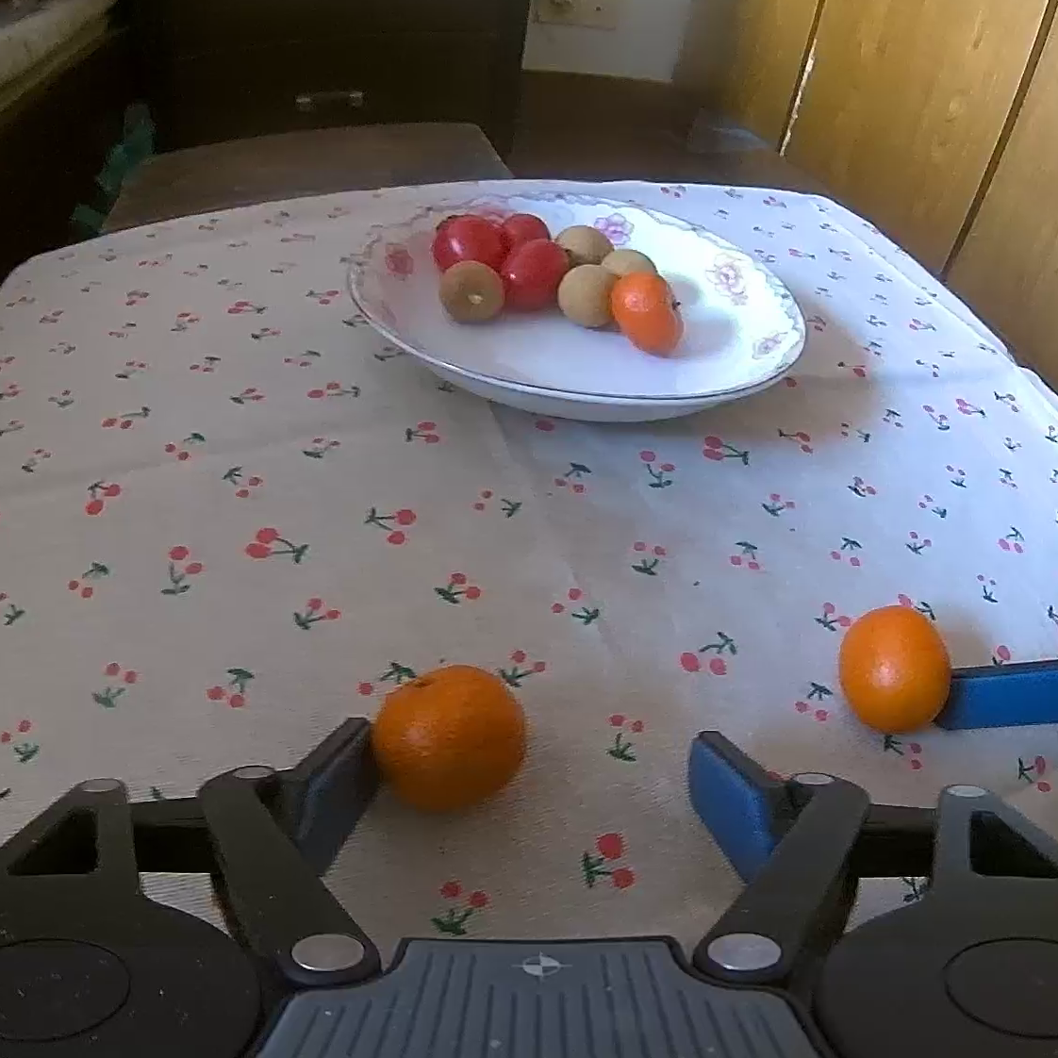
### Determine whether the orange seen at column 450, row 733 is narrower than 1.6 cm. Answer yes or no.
No.

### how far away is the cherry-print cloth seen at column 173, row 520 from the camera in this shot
19.7 cm.

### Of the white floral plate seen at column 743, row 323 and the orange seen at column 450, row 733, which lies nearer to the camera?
The orange.

